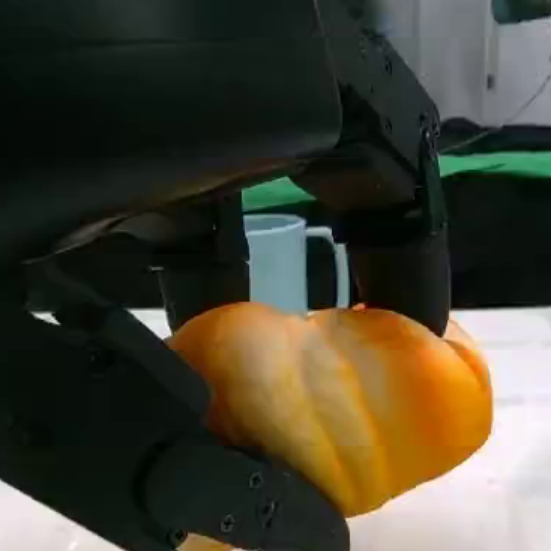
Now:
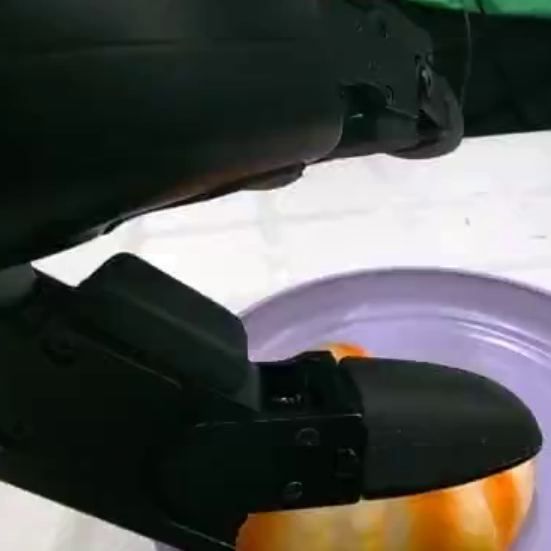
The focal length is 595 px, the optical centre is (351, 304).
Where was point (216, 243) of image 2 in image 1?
[537, 357]
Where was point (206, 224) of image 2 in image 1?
[518, 343]
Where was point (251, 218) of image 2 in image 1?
out of view
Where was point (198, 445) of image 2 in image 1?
on the gripper
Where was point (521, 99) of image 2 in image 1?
out of view
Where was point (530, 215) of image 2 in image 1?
out of view
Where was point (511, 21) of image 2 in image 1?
out of view
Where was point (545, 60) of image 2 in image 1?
out of view
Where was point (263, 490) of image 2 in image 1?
on the gripper
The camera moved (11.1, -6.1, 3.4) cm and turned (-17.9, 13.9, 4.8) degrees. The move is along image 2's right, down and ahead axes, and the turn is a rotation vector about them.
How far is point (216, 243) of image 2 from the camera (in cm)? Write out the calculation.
Same point in image 1: (537, 357)
Lens distortion: small
Corrected for the turn = (537, 357) rotated by (17.9, -13.9, -4.8) degrees = (384, 160)
Shift in x = 384 - 216 = 168 px
Pixels from centre = 384 - 351 = 33 px
Depth = (focal length × move right - pixels from centre × move ahead) / shift = (595 × 11.1 - 33 × 3.4) / 168 = (6604.5 - 112.2) / 168 = 6492.3 / 168 = 38.6 cm
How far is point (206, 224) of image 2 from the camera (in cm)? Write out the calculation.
Same point in image 1: (518, 343)
Lens distortion: small
Corrected for the turn = (518, 343) rotated by (17.9, -13.9, -4.8) degrees = (366, 147)
Shift in x = 366 - 206 = 160 px
Pixels from centre = 366 - 351 = 15 px
Depth = (focal length × move right - pixels from centre × move ahead) / shift = (595 × 11.1 - 15 × 3.4) / 160 = (6604.5 - 51) / 160 = 6553.5 / 160 = 41.0 cm
